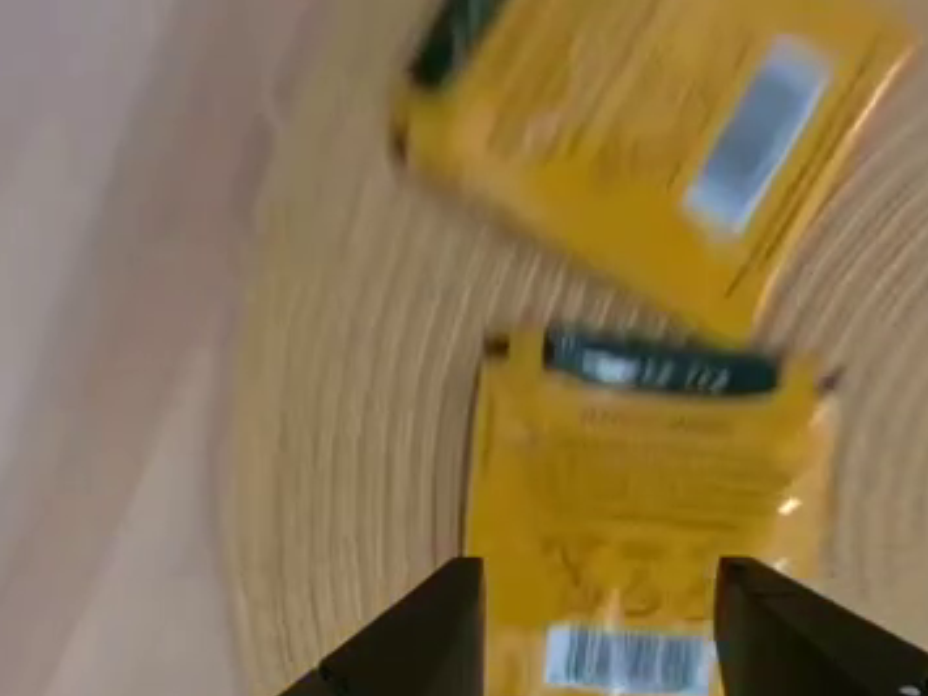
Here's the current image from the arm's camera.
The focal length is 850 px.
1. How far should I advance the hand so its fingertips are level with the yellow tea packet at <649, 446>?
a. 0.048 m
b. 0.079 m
a
